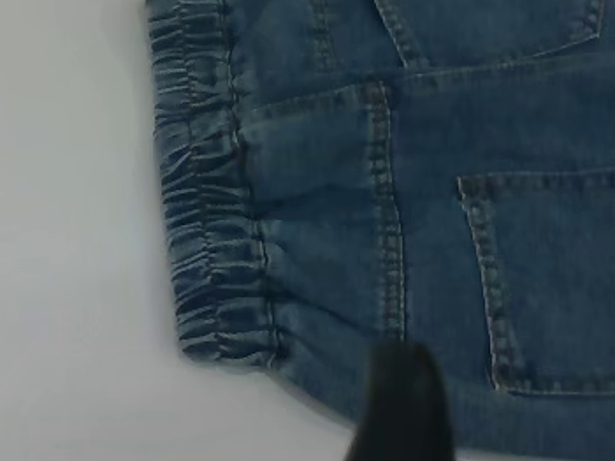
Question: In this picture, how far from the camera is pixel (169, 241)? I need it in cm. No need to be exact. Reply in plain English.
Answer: Pixel (169, 241) is at a depth of 49 cm.

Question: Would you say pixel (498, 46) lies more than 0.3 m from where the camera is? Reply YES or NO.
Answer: YES

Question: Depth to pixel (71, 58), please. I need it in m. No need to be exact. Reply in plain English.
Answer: In this image, the depth of pixel (71, 58) is roughly 0.57 m.

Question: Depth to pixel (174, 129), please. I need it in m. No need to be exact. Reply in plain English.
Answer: From the lens, pixel (174, 129) is about 0.52 m away.

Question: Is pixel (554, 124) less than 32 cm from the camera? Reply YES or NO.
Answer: NO

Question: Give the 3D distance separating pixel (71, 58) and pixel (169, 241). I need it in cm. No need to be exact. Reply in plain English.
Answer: Pixel (71, 58) and pixel (169, 241) are 14 cm apart.

